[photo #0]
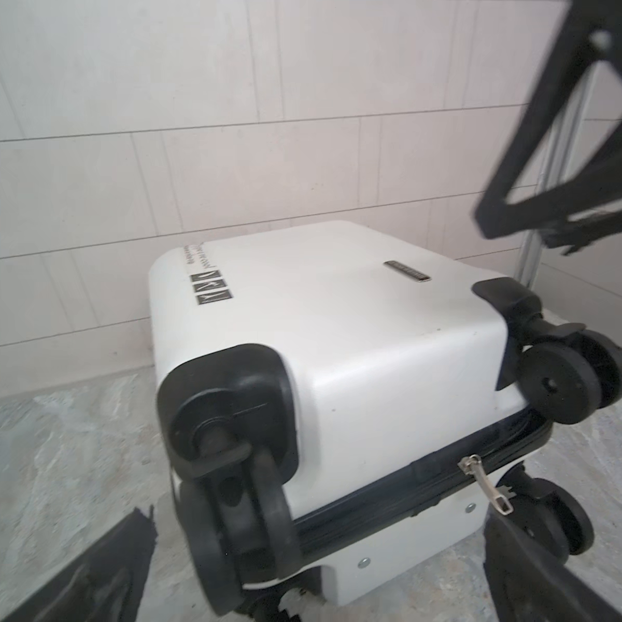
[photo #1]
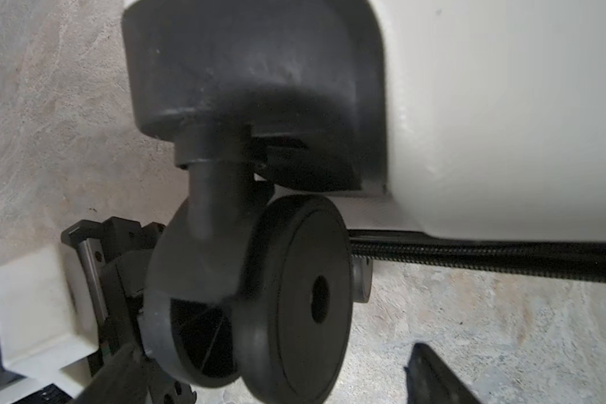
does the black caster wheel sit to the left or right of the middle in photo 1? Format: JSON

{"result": "left"}

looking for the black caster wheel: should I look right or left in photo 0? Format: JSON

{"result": "right"}

